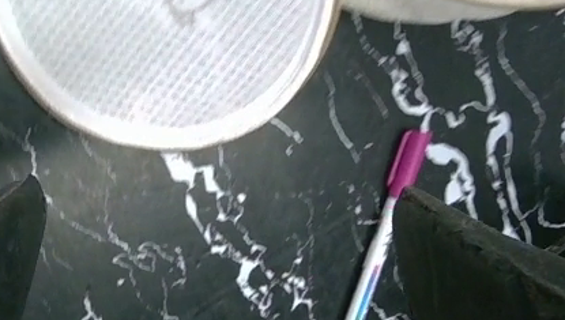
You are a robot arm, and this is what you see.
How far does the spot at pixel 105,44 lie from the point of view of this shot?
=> approx. 9.7 inches
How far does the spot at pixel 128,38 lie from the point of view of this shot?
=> approx. 9.8 inches
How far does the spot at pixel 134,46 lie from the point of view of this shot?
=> approx. 9.9 inches
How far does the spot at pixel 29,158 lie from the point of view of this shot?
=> approx. 9.8 inches
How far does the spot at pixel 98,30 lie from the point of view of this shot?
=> approx. 9.6 inches
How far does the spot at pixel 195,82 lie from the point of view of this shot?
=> approx. 10.3 inches
